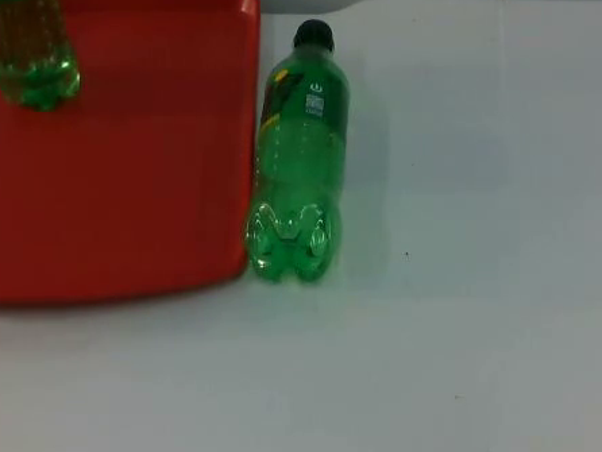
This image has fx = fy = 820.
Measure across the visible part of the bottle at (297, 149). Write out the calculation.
Real size ≈ 5.8 cm
Edges: (256, 147), (345, 153)
Size in the image = sqrt((345 - 256)^2 + (153 - 147)^2) = 89 px
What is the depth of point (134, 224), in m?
0.556
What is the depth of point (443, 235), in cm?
53.6
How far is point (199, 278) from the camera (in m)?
0.502
